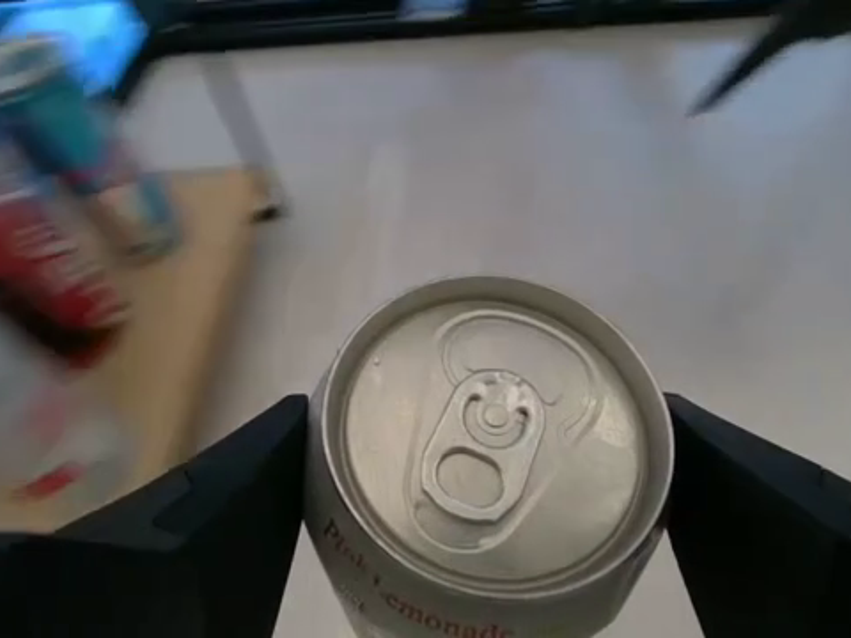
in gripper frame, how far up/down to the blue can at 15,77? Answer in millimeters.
75 millimeters up.
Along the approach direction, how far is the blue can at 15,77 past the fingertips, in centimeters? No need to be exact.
21 centimeters.
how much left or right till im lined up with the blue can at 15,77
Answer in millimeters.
202 millimeters left.
